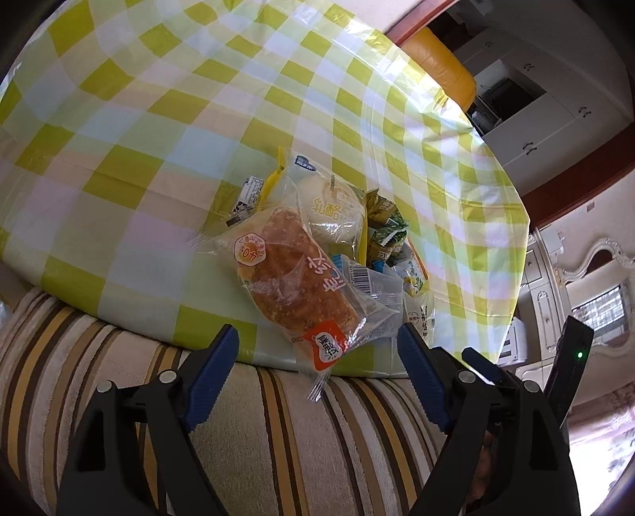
<question>Depth of pixel (482, 135) from the viewer?</question>
<answer>73.5 inches</answer>
<question>Estimate the distance between the camera and pixel (299, 392).</question>
<answer>5.9 inches</answer>
<question>Distance from camera: which is greater, pixel (426, 440) or pixel (387, 103)?</question>
<answer>Pixel (387, 103)</answer>
